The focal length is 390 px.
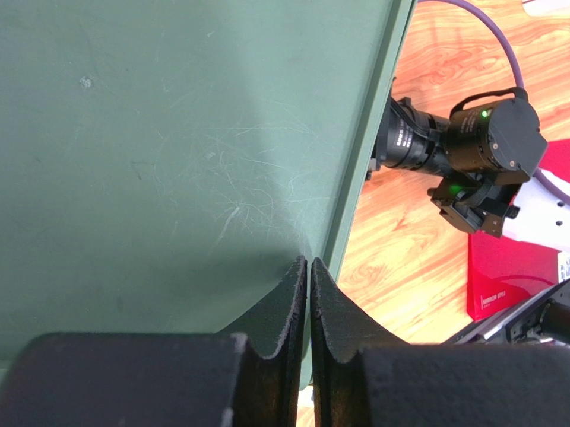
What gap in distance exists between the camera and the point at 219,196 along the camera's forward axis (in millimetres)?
130

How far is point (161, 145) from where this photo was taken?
122mm

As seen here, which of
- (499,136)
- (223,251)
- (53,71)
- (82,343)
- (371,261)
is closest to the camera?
(82,343)

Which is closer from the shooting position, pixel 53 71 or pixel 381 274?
pixel 53 71

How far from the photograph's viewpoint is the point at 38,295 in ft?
0.369

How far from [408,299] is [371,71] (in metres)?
0.401

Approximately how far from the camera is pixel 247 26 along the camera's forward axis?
12.8 centimetres

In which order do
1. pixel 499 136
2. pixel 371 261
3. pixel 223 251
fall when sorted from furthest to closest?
pixel 371 261 → pixel 499 136 → pixel 223 251

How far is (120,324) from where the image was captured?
0.401ft

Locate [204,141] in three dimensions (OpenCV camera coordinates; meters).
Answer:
(-0.026, -0.023, 0.127)

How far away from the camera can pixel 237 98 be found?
13.0cm

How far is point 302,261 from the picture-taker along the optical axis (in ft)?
0.462

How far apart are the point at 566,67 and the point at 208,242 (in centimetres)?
68.8

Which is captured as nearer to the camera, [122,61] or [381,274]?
[122,61]

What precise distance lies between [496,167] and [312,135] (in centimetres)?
21.6

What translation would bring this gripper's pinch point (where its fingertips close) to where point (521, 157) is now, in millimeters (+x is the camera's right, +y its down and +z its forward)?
(176, -64, 140)

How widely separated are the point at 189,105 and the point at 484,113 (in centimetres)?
25.0

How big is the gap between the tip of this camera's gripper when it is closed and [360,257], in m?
0.308

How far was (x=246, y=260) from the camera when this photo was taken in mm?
136

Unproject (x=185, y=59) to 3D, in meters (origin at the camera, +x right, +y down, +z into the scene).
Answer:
(-0.031, -0.048, 0.121)

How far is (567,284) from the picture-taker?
0.647 m

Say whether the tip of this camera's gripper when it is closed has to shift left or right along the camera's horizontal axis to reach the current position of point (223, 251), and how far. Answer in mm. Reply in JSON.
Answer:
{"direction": "left", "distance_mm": 29}

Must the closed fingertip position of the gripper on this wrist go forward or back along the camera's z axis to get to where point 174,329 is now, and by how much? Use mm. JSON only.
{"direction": "back", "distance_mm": 19}

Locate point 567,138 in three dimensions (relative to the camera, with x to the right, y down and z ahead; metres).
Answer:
(0.469, -0.125, 0.606)

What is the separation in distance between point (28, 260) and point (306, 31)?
0.114 meters

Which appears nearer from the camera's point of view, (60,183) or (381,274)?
(60,183)

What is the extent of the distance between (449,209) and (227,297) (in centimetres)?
30.5
